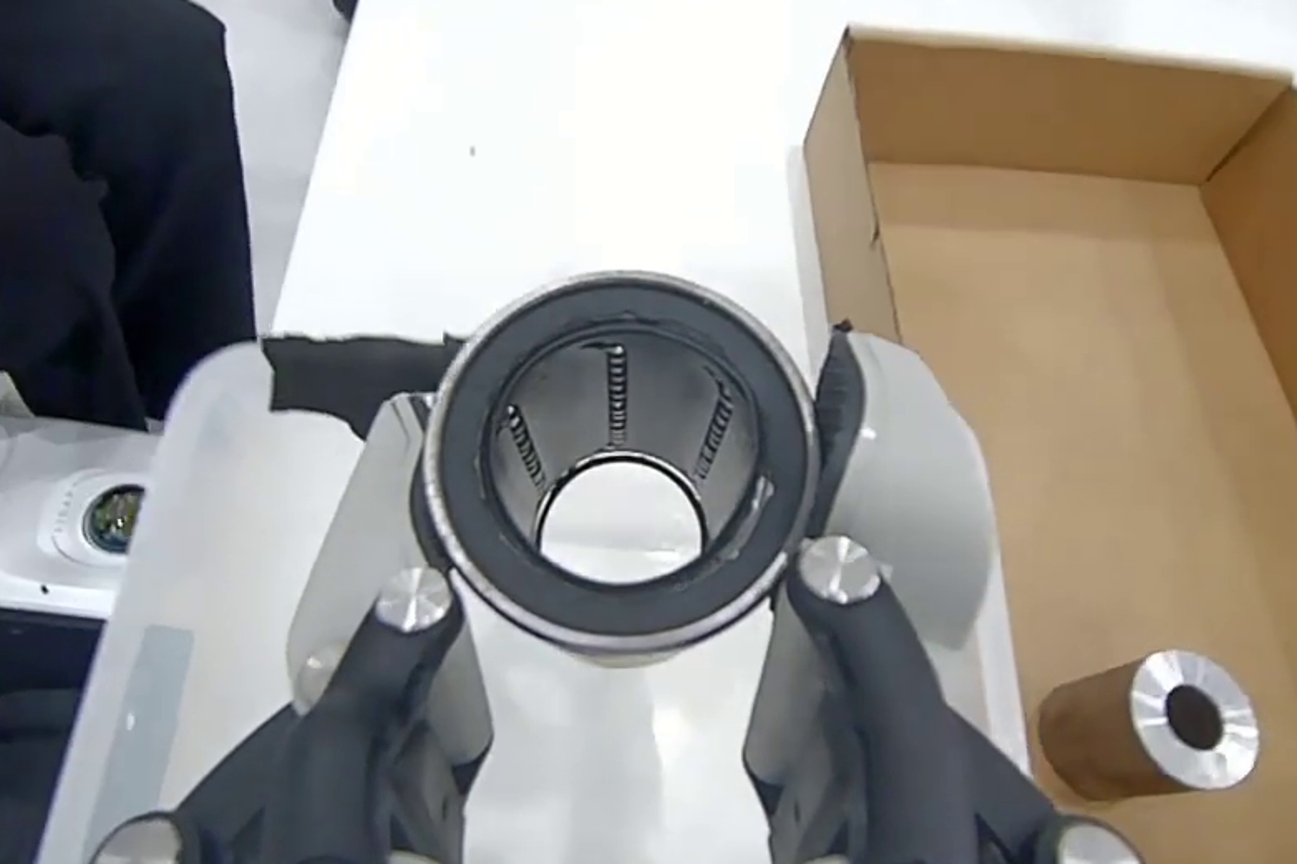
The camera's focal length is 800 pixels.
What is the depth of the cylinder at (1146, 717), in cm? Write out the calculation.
Physical span: about 3.7 cm
Edges: (1140, 659), (1154, 793)
Span in the image = sqrt((1154 - 1140)^2 + (793 - 659)^2) = 135 px
Distance from the camera = focal length * physical span / span in the image = 800 * 3.7 / 135 = 21.9 cm
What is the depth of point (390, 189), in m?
0.346
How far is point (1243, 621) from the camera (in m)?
0.281
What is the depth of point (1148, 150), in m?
0.366
